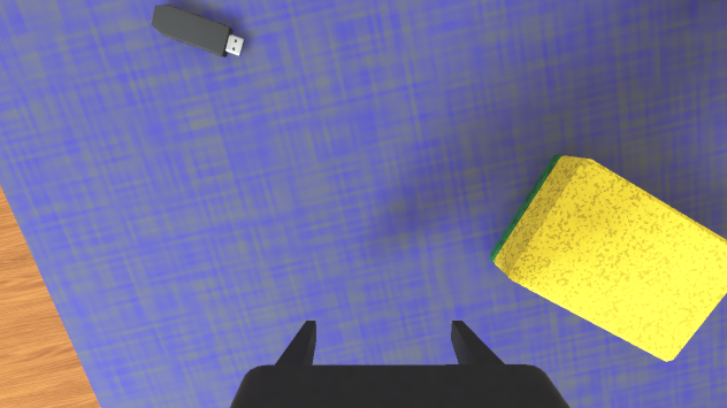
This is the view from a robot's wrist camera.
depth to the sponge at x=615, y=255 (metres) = 0.169
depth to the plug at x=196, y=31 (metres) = 0.165
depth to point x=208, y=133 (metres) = 0.180
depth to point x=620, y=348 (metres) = 0.212
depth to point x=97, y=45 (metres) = 0.170
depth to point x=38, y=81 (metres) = 0.173
